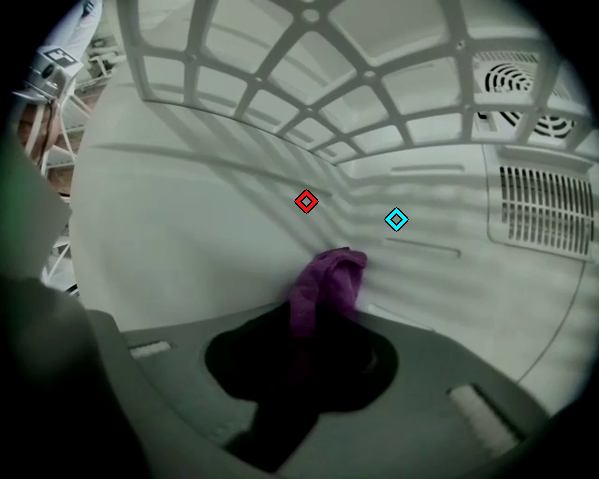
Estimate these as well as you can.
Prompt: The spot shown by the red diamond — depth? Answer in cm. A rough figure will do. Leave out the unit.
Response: 11

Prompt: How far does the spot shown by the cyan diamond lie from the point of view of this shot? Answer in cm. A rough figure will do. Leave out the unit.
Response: 10

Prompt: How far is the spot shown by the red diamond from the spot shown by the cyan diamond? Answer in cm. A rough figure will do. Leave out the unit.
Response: 7

